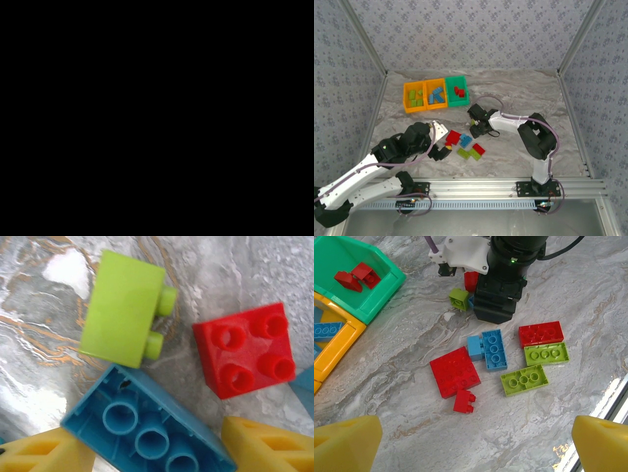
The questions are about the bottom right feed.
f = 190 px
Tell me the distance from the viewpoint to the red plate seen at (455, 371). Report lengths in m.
Depth: 0.30 m.

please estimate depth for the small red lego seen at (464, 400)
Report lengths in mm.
Looks like 274 mm.

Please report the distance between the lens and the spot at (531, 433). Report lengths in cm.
28 cm from the camera.

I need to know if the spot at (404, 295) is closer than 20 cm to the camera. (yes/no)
no

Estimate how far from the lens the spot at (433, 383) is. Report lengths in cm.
Roughly 32 cm.

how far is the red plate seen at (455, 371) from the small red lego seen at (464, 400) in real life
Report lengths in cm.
Roughly 5 cm in a straight line.

